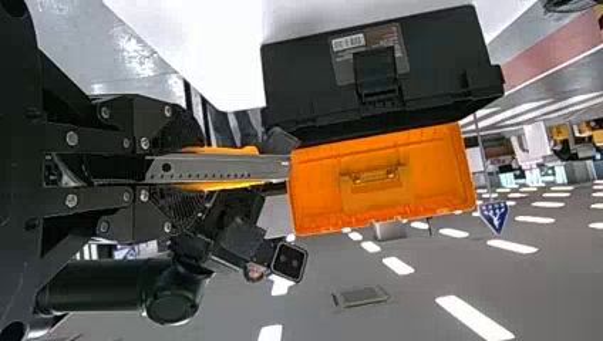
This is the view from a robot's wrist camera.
[request] Need depth of the toolbox seen at <441, 67> from the camera.
[reply] 0.44 m
[request] Need depth of the spot at <369, 277> from the camera.
[reply] 5.22 m
[request] Need depth of the spot at <458, 266> from the camera.
[reply] 5.14 m
[request] Need depth of the spot at <596, 152> from the camera.
[reply] 8.34 m
[request] Need depth of the spot at <76, 17> from the camera.
[reply] 1.49 m
[request] Need depth of the spot at <568, 118> from the camera.
[reply] 7.07 m
[request] Which object lies further away from the lens, the spot at <145, 282> or the spot at <113, 78>?
[reply] the spot at <113, 78>
[request] Estimate the distance that separates the toolbox seen at <441, 67> and the spot at <596, 152>.
[reply] 11.13 m
